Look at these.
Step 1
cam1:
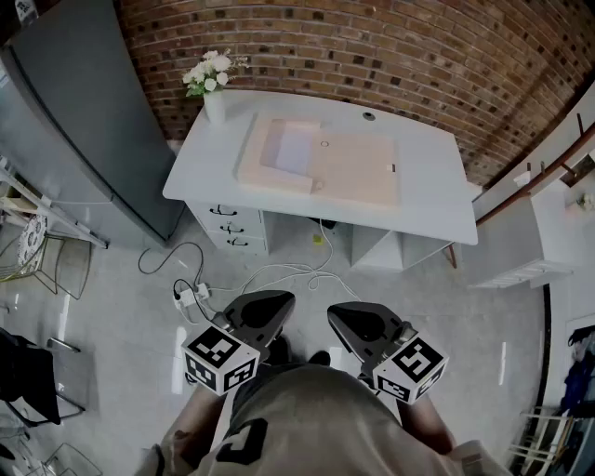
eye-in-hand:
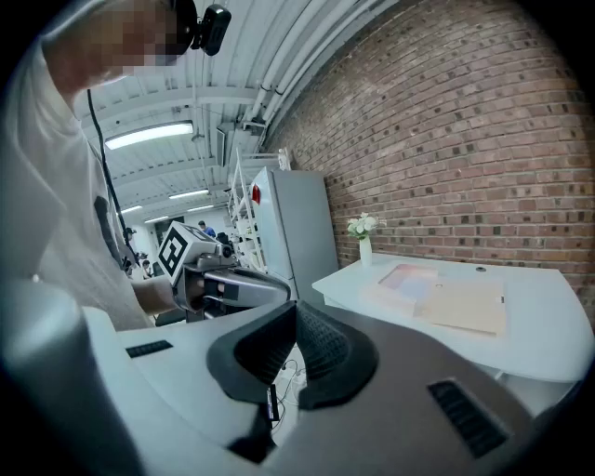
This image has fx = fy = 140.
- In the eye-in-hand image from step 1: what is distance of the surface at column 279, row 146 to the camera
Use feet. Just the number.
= 6.6
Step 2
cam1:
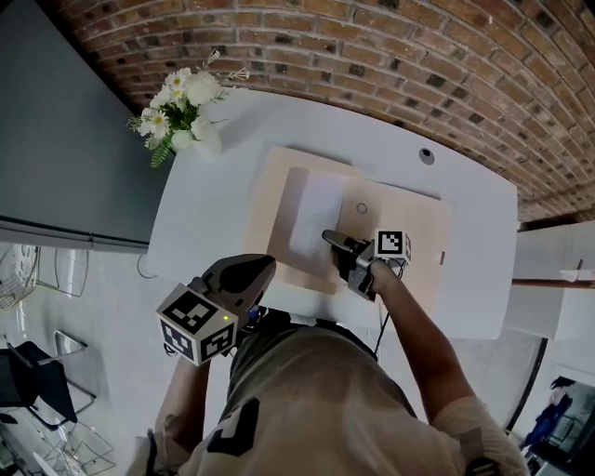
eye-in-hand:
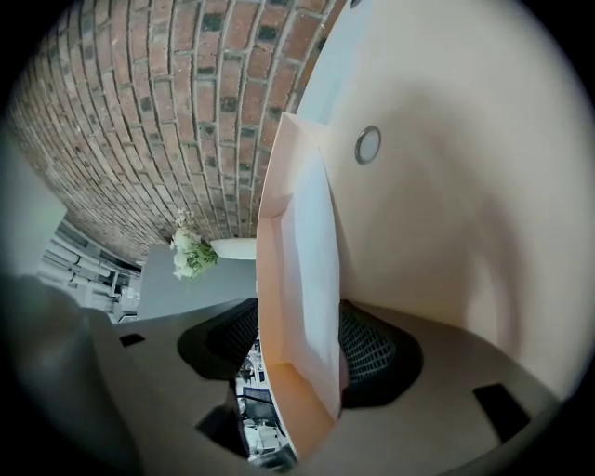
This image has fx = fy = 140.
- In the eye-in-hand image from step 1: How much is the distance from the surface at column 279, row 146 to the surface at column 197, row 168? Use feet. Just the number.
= 8.6
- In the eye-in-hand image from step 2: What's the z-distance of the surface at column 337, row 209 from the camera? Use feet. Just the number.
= 0.4
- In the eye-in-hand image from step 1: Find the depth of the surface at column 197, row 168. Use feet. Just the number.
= 10.1
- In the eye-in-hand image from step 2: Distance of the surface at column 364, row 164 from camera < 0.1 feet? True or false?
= False
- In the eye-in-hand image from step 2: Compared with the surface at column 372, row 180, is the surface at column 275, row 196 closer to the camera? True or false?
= False
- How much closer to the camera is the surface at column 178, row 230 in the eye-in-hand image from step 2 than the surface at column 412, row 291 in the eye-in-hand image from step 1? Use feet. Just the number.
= 0.4
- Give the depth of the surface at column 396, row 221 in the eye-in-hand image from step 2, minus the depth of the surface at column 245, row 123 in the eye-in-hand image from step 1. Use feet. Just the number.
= -5.4
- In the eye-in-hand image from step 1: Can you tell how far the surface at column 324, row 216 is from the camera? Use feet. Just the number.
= 4.2
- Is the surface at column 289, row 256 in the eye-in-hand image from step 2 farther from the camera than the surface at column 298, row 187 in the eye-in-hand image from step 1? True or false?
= False
